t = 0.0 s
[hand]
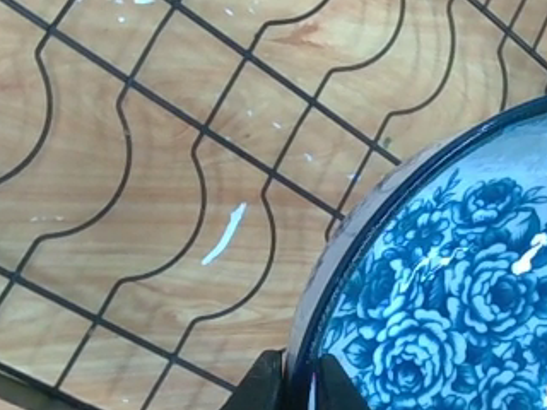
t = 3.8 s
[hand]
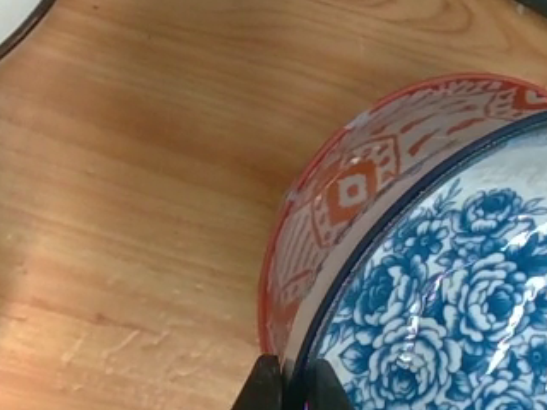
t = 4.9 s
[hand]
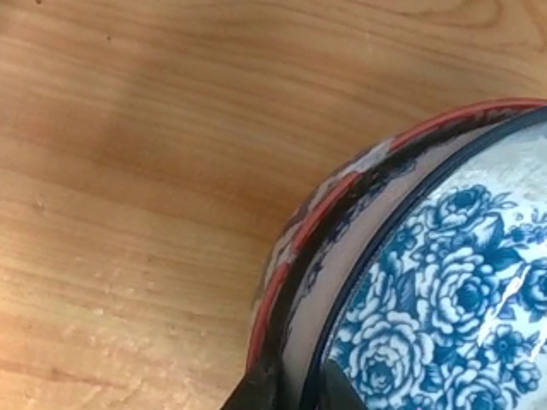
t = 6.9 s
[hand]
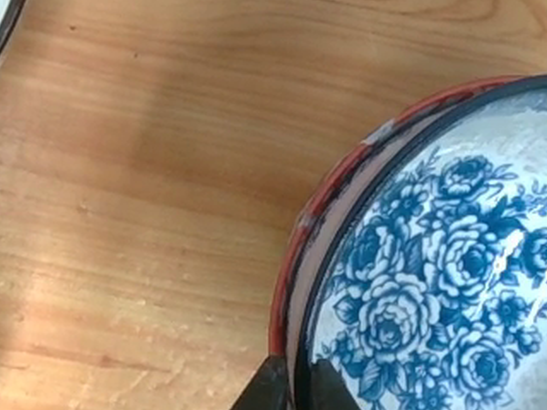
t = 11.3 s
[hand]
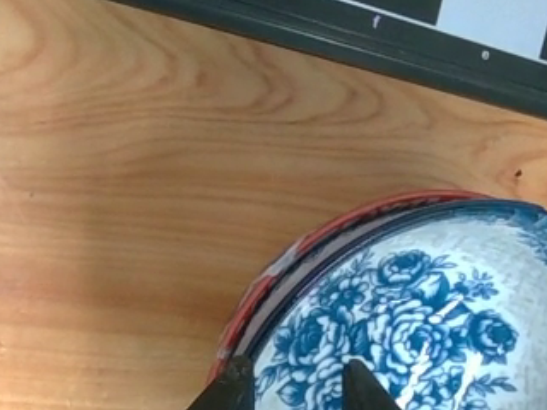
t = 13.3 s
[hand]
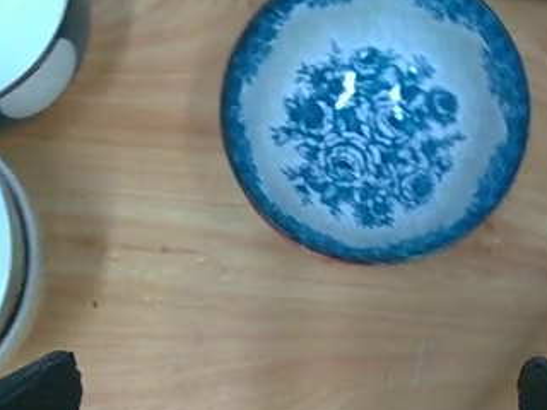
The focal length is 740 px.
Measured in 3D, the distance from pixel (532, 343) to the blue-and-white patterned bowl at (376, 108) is 0.130 metres.
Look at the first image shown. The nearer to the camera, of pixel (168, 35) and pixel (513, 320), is pixel (513, 320).
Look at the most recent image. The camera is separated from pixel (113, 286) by 0.351 metres.
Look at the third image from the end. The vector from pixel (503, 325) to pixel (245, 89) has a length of 0.095 metres.
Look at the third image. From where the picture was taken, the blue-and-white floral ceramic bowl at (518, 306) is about 0.179 metres away.
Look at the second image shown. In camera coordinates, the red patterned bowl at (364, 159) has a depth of 0.167 metres.
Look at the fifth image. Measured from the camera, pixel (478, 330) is 0.215 metres away.
